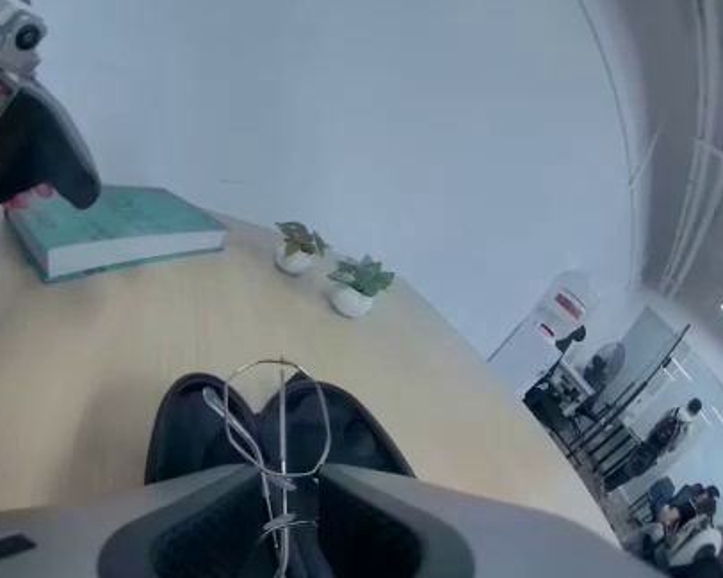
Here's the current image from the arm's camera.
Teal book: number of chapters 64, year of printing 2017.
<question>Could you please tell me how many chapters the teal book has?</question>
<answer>The teal book has 64 chapters.</answer>
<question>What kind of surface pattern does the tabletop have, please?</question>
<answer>Light wood grain</answer>
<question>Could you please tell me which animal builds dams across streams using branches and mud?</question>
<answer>Beavers build dams across streams using branches and mud.</answer>
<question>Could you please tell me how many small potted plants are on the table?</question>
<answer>Two</answer>
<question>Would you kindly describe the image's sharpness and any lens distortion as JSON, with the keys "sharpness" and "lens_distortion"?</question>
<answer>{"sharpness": "somewhat soft", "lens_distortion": "strong wide-angle curvature"}</answer>
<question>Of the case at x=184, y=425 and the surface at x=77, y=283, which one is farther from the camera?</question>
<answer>surface at x=77, y=283</answer>
